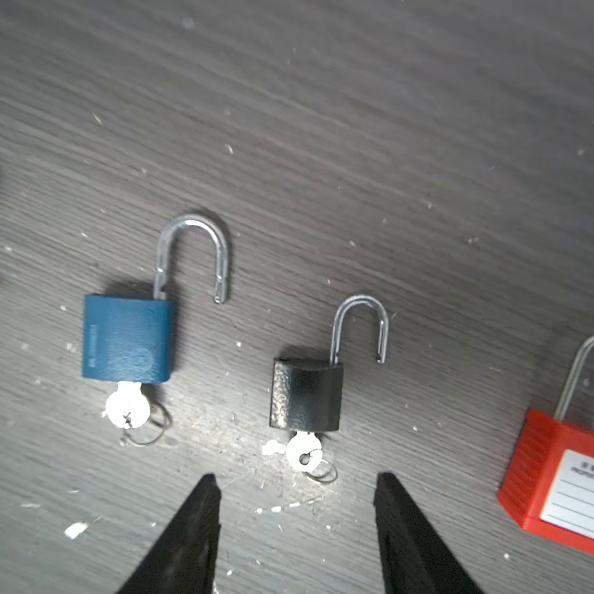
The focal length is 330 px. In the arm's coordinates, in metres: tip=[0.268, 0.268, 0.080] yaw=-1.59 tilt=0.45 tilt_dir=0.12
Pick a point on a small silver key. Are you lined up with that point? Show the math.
Small silver key: pixel (304, 457)
Spot straight below the gripper: (304, 421)
Gap right in the picture ~ -0.001 m
Gap up in the picture ~ -0.019 m
Picture right, in the arm's axes = (cos(yaw), sin(yaw)) = (cos(-1.59), sin(-1.59)) = (-0.019, -1.000)
Picture up, in the arm's axes = (-sin(yaw), cos(yaw)) = (1.000, -0.019)
Move = gap right * picture right + gap up * picture up = -0.001 * (-0.019, -1.000) + (-0.019) * (1.000, -0.019) = (-0.019, 0.001) m
Goal = tip + move = (0.268, 0.268) + (-0.019, 0.001) = (0.249, 0.269) m
Distance to move = sqrt((-0.019)**2 + 0.001**2) = 0.019 m
Lined up (within 0.02 m)? 0.019 < 0.02, so yes
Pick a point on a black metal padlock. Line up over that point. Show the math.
Black metal padlock: pixel (307, 396)
Spot straight below the gripper: (304, 421)
Gap right in the picture ~ 0.002 m
Gap up in the picture ~ 0.010 m
Picture right, in the arm's axes = (cos(yaw), sin(yaw)) = (cos(-1.59), sin(-1.59)) = (-0.019, -1.000)
Picture up, in the arm's axes = (-sin(yaw), cos(yaw)) = (1.000, -0.019)
Move = gap right * picture right + gap up * picture up = 0.002 * (-0.019, -1.000) + 0.010 * (1.000, -0.019) = (0.010, -0.002) m
Goal = tip + move = (0.268, 0.268) + (0.010, -0.002) = (0.278, 0.266) m
Distance to move = sqrt(0.010**2 + (-0.002)**2) = 0.010 m
Lined up before the move (within 0.02 m)? 0.010 < 0.02, so yes
